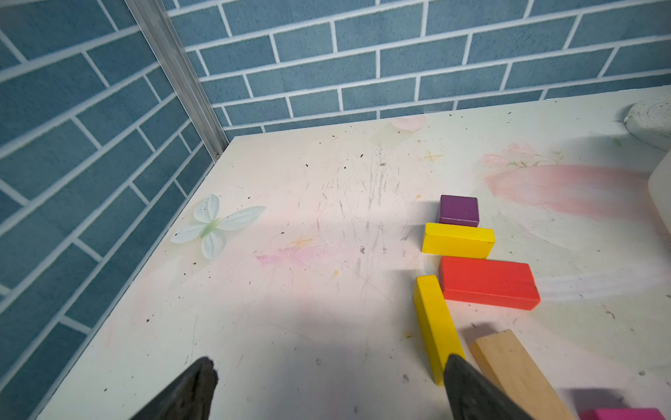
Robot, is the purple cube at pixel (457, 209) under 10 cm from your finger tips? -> no
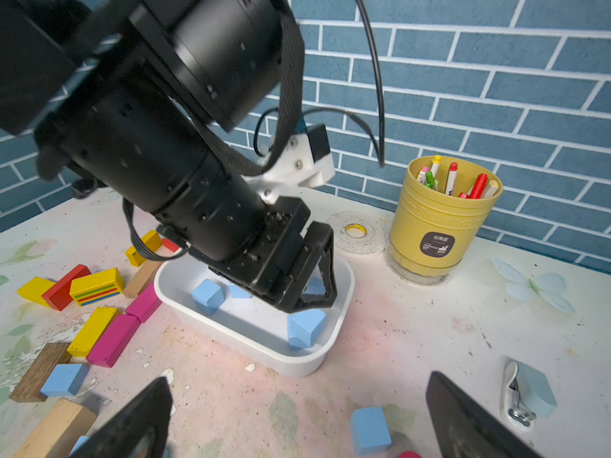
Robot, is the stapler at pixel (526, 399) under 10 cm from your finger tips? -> no
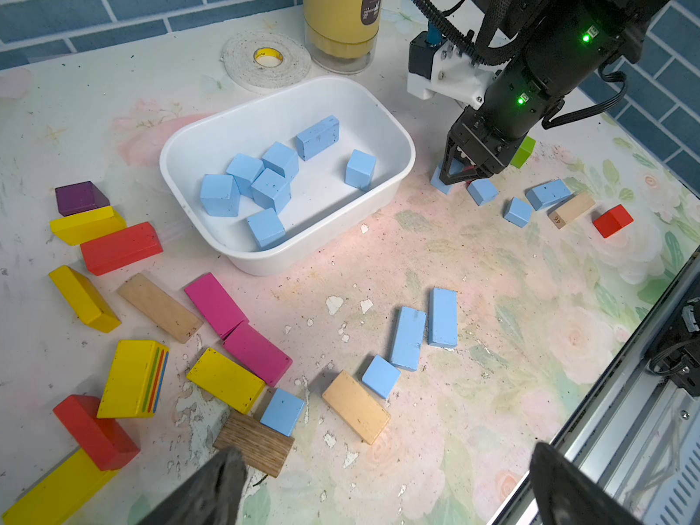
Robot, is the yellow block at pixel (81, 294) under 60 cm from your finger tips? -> yes
